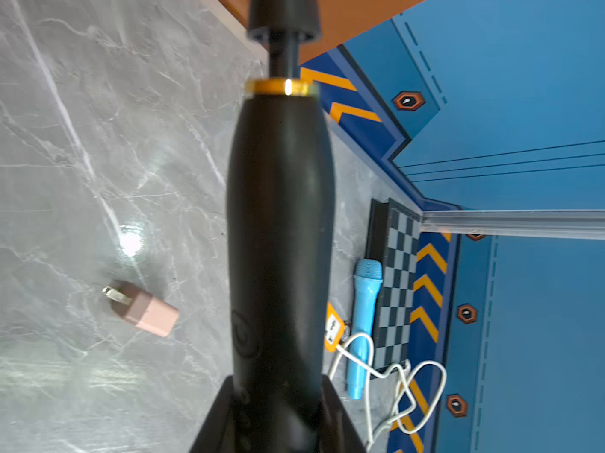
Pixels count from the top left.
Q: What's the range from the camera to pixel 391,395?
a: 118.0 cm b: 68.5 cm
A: b
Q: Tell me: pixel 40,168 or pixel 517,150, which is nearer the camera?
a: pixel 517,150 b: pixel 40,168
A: b
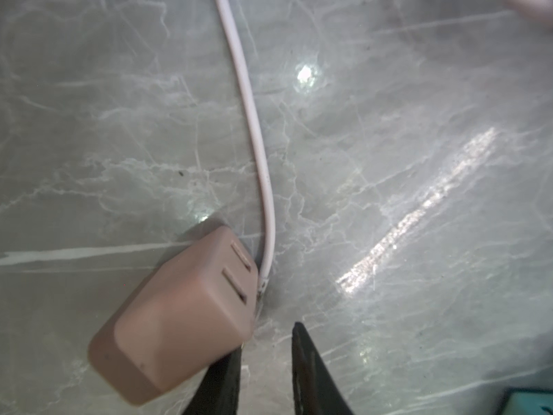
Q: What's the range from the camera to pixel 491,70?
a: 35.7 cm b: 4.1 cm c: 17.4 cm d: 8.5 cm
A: d
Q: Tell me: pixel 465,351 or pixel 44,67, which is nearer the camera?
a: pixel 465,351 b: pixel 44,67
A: b
